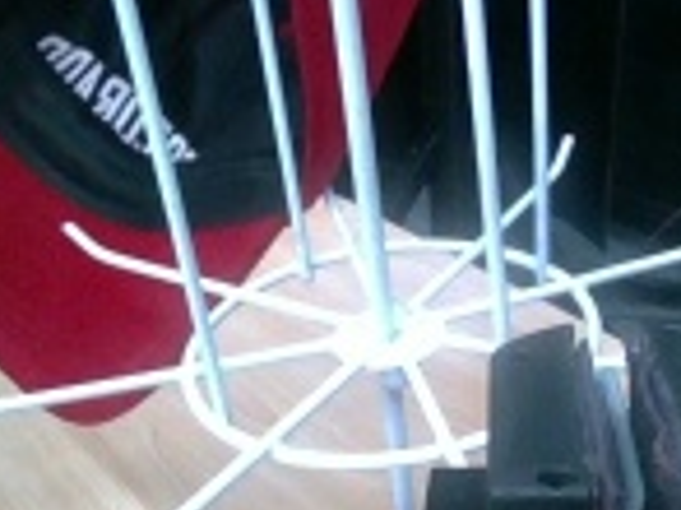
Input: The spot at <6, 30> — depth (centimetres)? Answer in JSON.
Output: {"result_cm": 37.8}
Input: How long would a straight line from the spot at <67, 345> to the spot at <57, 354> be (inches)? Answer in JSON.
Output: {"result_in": 0.2}
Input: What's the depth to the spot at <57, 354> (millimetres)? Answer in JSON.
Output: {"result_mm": 409}
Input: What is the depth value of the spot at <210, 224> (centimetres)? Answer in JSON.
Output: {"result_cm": 37.7}
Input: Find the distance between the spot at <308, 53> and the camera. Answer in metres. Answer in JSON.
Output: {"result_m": 0.361}
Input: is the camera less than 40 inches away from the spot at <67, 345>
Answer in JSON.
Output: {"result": true}
